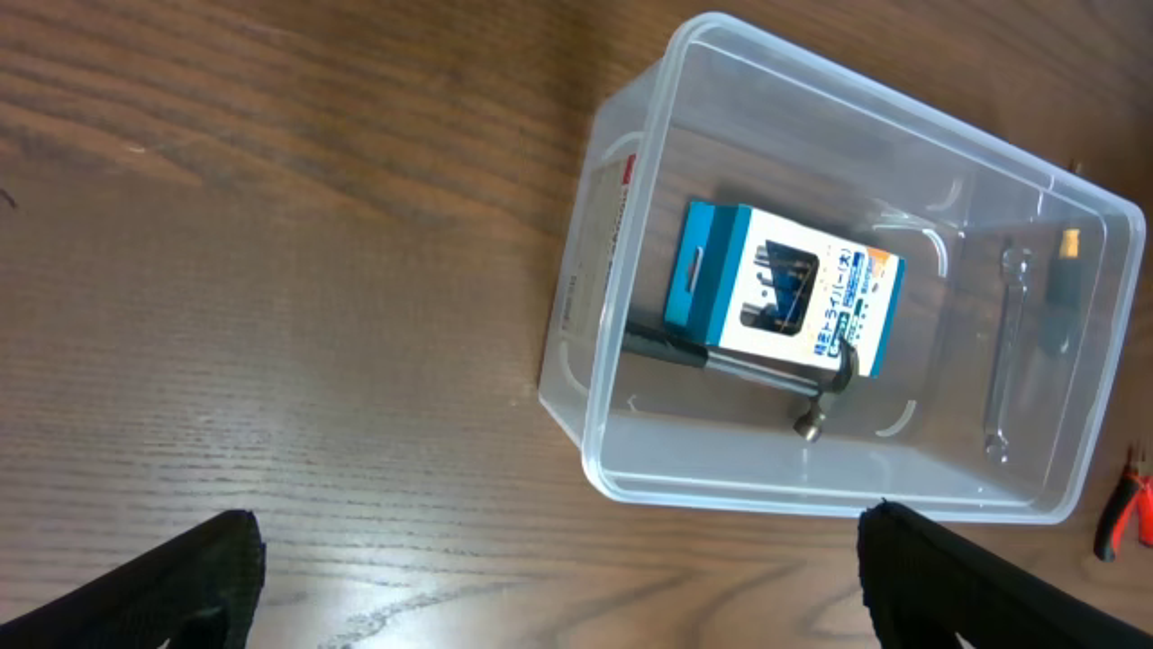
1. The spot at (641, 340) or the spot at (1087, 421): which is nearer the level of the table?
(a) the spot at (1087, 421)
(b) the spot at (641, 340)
(b) the spot at (641, 340)
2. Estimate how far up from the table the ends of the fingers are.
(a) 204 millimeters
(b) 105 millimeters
(a) 204 millimeters
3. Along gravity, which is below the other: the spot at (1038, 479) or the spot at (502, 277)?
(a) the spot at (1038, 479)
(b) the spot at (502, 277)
(b) the spot at (502, 277)
